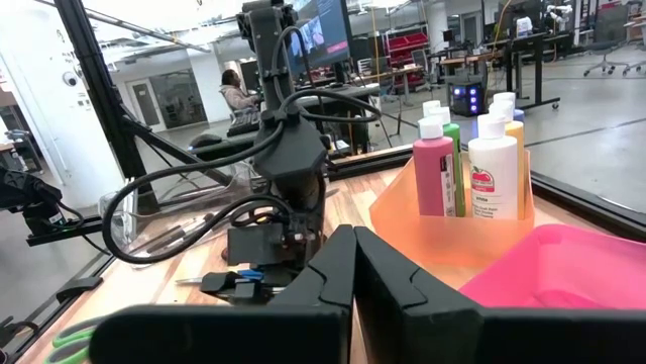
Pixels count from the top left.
Of the spot at pixel (196, 225) and the spot at pixel (308, 181), the more remote from the camera is the spot at pixel (196, 225).
The distance from the spot at pixel (476, 211) to the spot at pixel (308, 181) is 21.9cm.
Comparing the spot at pixel (119, 278) with the spot at pixel (476, 211), the object at greater depth is the spot at pixel (119, 278).
In this photo, of the spot at pixel (190, 122) and the spot at pixel (543, 142), the one closer to the camera is the spot at pixel (543, 142).
The distance of the spot at pixel (119, 278) from the spot at pixel (554, 280) is about 59.8cm.
Measured from the camera, the spot at pixel (554, 280) is 33.1cm away.
